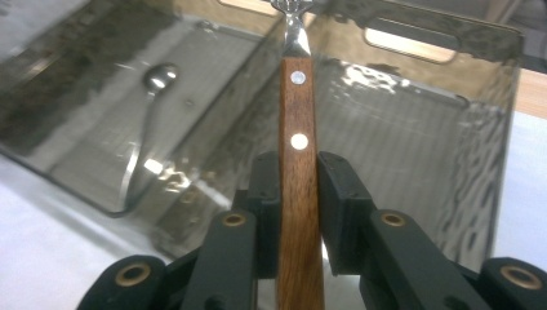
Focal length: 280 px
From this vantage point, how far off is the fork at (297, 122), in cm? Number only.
9.7
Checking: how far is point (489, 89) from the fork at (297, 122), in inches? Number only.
8.9
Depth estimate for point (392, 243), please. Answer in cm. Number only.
6.1
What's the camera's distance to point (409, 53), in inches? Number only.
10.7
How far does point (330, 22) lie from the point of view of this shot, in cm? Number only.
28.3
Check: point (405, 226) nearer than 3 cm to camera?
No.
